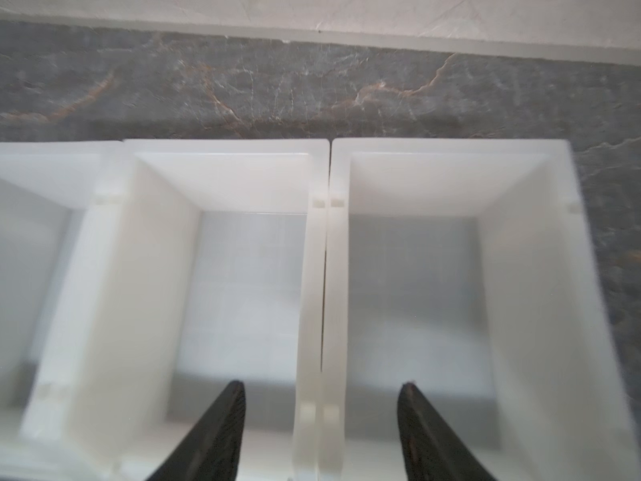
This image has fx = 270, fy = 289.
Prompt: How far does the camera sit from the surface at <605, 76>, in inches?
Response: It's 9.1 inches away.

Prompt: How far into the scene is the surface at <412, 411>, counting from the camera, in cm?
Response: It's about 7.9 centimetres away.

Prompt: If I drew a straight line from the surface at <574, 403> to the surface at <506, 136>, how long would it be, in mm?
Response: Looks like 189 millimetres.

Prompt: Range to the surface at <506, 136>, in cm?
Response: The depth is 22.3 centimetres.

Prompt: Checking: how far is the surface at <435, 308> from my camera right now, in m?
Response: 0.190 metres or so.

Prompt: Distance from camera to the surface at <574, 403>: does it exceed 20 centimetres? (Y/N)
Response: N.

